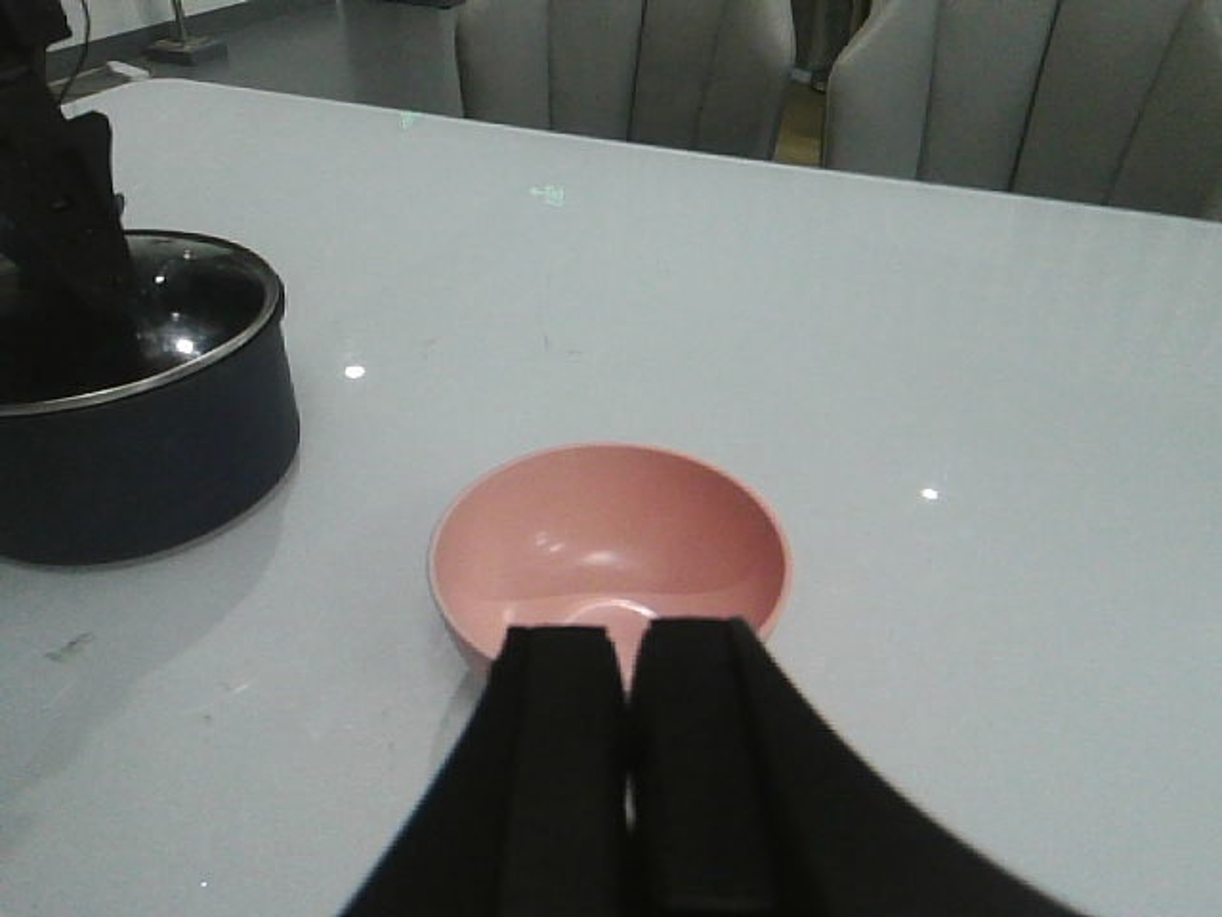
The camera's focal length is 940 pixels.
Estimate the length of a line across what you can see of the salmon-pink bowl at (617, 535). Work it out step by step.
Physical size ≈ 13.4 cm
Edges: (431, 548), (789, 576)
Apparent size = √((789 − 431)² + (576 − 548)²) = 359 px
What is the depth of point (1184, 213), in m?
0.996
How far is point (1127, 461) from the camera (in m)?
0.492
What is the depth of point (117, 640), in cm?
39.1
